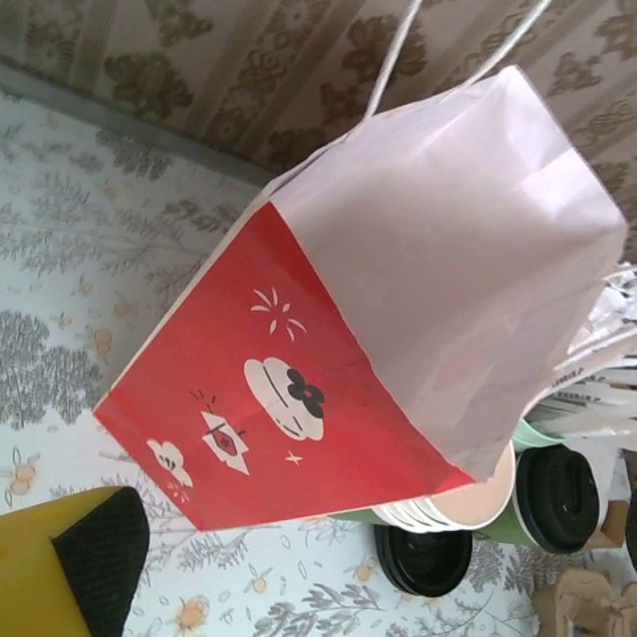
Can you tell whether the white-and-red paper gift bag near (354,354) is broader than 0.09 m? Yes.
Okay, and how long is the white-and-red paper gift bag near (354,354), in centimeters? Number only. 30.7
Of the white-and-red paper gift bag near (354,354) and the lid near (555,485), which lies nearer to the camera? white-and-red paper gift bag
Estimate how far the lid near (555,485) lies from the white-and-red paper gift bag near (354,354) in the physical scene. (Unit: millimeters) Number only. 310
